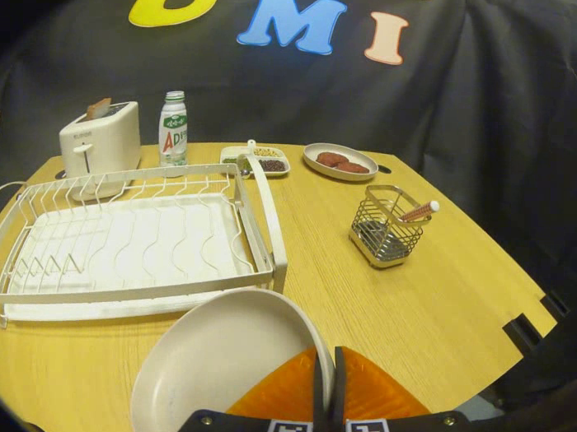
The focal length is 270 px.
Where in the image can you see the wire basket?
(387, 226)

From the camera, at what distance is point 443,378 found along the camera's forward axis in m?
0.203

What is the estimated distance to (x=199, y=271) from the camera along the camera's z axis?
311mm

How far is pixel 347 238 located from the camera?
0.438 metres

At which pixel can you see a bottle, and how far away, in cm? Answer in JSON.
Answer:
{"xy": [173, 129], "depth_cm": 43.6}

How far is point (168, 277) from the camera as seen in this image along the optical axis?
294 millimetres

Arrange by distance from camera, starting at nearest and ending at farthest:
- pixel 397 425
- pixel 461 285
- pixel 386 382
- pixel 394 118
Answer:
pixel 397 425
pixel 386 382
pixel 461 285
pixel 394 118

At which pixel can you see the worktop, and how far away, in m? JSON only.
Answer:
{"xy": [425, 308], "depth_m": 0.303}

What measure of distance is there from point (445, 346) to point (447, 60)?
1232 millimetres

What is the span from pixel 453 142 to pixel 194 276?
1111 mm

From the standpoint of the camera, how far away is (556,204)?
1.814ft

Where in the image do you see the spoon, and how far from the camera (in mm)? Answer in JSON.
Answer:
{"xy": [419, 211], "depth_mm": 274}

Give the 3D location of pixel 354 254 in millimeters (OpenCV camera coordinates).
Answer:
(99, 67, 399)

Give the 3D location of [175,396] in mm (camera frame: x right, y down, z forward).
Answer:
(-94, 149, 146)

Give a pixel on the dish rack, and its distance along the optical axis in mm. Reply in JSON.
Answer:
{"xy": [129, 241], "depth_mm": 332}

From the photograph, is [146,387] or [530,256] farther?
[530,256]

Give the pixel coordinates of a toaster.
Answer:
(100, 144)

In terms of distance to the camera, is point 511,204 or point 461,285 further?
point 511,204

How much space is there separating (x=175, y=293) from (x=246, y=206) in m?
0.172

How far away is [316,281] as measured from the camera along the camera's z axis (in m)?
0.339

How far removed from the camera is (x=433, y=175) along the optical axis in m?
1.059

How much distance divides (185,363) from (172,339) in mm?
25

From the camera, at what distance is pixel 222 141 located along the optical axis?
86.7cm
